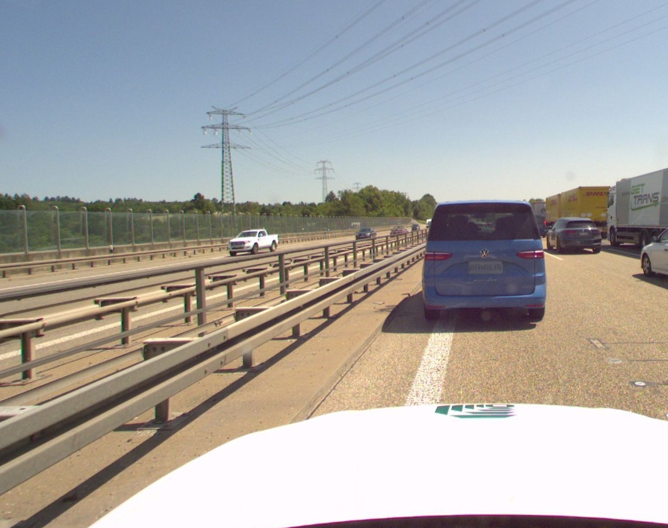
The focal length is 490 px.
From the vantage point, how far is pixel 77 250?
3444 cm

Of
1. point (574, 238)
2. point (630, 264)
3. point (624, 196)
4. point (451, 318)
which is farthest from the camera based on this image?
point (624, 196)

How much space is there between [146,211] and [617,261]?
112 ft

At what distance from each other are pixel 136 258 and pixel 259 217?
794 inches

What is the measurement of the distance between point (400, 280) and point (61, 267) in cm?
2636

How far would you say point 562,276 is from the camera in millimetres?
12342

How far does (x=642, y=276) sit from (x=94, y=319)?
11.8m

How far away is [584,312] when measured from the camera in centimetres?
733

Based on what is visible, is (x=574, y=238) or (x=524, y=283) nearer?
(x=524, y=283)

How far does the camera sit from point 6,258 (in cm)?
3004

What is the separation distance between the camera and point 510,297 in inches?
258

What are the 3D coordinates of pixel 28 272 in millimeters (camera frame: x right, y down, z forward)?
(-14790, 216, 30289)

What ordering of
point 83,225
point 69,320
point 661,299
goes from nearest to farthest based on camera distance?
point 69,320
point 661,299
point 83,225

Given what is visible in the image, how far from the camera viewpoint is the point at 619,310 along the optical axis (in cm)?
735

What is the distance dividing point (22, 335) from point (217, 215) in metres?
45.1

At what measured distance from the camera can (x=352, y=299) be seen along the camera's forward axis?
9312 mm

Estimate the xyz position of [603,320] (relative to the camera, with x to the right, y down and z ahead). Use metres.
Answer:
(4.03, 0.89, 6.64)

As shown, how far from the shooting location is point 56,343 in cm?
868

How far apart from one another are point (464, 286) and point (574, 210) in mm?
33262

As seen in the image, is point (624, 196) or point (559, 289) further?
point (624, 196)

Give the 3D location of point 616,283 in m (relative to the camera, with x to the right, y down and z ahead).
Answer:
(6.74, 0.54, 10.44)

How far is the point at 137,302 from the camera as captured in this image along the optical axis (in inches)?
287

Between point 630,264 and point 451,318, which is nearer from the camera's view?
point 451,318
